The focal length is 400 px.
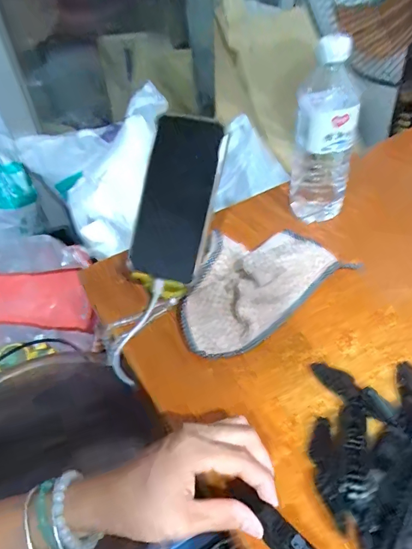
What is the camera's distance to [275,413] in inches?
13.47

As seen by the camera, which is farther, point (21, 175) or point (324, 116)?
point (21, 175)

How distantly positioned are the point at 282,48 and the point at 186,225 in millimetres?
807

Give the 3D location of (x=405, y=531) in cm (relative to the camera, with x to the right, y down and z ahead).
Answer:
(12.7, 16.4, 25.4)

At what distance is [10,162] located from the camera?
1.026 meters

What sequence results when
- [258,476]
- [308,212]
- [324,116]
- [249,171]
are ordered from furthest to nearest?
[249,171], [308,212], [324,116], [258,476]

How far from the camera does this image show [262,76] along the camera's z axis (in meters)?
1.115

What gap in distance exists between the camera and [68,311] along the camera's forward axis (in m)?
0.827

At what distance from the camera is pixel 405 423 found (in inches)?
12.47

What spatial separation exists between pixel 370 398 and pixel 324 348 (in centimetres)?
6.6

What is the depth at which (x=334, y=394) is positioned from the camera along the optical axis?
34.9 centimetres

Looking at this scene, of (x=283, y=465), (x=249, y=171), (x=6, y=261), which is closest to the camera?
(x=283, y=465)

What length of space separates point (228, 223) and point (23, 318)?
1.798 feet

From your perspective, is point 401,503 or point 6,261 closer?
point 401,503

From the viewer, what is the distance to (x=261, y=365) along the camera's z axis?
0.378 m

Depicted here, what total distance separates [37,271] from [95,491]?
0.713 metres

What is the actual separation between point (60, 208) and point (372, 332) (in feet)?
2.911

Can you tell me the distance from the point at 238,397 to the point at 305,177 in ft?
0.994

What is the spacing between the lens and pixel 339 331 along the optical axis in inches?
15.82

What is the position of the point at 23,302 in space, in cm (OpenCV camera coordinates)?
(-40.4, 6.2, 88.5)

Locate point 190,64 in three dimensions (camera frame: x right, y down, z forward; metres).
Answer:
(-0.059, -0.821, 1.561)

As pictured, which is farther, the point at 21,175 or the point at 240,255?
the point at 21,175

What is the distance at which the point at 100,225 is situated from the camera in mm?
573
